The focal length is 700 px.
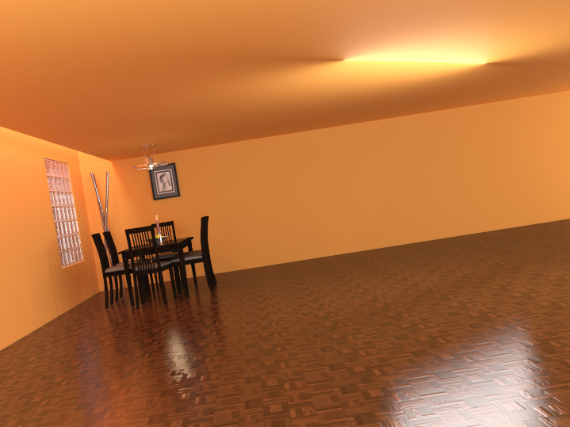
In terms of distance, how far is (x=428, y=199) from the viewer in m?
9.60

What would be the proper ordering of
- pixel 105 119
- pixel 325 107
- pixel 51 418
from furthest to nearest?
1. pixel 325 107
2. pixel 105 119
3. pixel 51 418

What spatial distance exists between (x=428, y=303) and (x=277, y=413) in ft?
7.32

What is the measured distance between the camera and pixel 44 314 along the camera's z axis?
6836 mm

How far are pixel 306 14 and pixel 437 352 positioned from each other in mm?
1759

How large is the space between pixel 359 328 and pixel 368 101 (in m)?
3.45

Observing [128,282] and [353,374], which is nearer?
[353,374]

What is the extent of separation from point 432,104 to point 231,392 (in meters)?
6.17

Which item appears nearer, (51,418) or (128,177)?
(51,418)

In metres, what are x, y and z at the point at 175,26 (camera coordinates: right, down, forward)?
(-0.50, -0.85, 3.21)

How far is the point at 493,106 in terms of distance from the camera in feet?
31.6

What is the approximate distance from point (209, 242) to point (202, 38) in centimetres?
610

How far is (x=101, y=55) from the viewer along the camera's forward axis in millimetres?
3525

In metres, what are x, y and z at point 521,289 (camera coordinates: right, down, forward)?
(1.61, 0.52, 4.86)

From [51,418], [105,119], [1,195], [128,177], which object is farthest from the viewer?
[128,177]

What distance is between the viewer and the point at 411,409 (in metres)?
2.67

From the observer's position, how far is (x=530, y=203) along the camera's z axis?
9678 millimetres

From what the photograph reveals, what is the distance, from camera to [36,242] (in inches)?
274

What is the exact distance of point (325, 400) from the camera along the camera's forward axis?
9.64 feet

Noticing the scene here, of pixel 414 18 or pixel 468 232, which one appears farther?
pixel 468 232

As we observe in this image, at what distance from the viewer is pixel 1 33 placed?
9.43 feet

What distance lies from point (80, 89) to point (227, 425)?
7.89 feet

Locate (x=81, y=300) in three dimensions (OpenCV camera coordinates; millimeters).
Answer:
(-2442, 1046, 8320)
